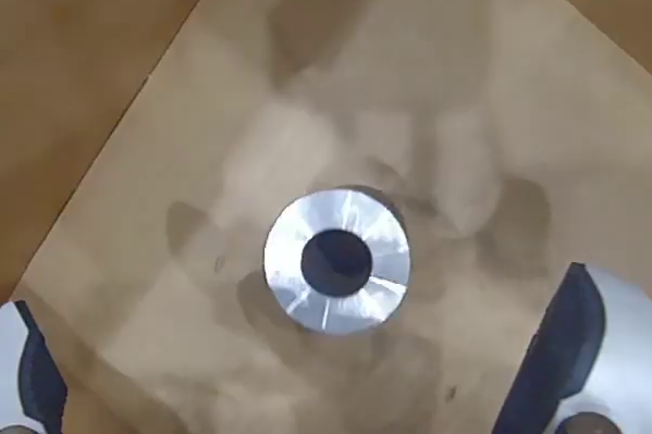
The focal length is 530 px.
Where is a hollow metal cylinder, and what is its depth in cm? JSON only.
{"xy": [336, 259], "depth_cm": 14.1}
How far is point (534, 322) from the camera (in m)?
0.179
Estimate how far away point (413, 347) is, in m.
0.190
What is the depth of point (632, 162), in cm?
16.4
